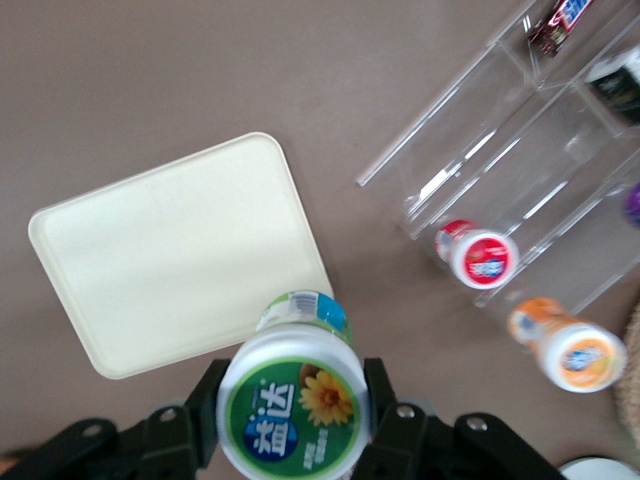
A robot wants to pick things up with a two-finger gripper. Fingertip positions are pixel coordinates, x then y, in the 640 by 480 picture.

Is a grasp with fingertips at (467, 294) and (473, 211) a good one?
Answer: Yes

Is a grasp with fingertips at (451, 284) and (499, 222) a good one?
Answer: Yes

